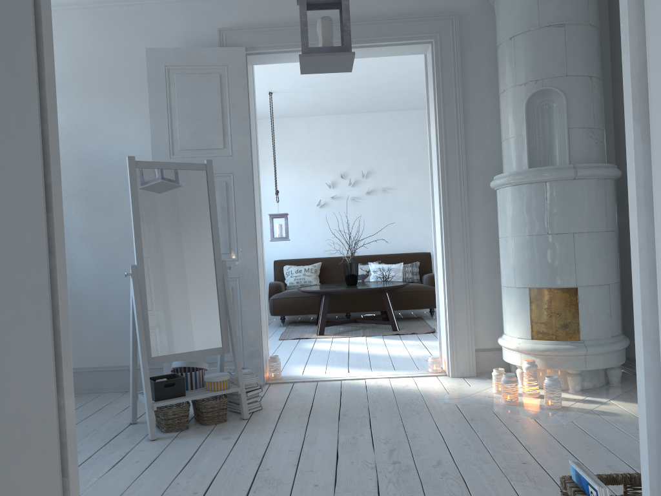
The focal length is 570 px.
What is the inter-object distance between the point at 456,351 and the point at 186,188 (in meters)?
2.10

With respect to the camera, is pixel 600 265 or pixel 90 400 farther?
pixel 90 400

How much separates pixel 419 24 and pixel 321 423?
107 inches

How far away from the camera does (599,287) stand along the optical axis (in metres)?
3.36

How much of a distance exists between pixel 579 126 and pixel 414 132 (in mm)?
4663

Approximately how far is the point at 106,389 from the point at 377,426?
2158 millimetres

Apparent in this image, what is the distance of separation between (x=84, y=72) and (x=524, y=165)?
10.1 feet

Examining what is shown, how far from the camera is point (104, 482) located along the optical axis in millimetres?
2389

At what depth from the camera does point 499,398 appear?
11.0 ft

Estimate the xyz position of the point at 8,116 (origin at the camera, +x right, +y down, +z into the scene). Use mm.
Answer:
(-627, -276, 1112)

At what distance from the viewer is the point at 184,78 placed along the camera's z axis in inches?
153

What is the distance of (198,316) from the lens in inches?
128

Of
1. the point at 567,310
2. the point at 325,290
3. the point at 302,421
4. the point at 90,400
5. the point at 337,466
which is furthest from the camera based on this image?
the point at 325,290

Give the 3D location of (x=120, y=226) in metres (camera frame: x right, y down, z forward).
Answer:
(-1.49, -0.23, 4.07)

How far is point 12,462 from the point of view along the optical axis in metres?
1.07

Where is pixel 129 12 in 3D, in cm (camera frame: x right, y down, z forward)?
(-142, -174, 405)

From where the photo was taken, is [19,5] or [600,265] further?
[600,265]

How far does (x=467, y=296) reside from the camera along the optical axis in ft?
12.9

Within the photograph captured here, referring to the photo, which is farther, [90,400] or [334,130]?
[334,130]

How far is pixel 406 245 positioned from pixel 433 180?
382 centimetres

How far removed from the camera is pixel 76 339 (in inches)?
161

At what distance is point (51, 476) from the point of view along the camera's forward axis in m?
1.20

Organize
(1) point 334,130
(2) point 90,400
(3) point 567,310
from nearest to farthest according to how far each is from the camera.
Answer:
(3) point 567,310
(2) point 90,400
(1) point 334,130
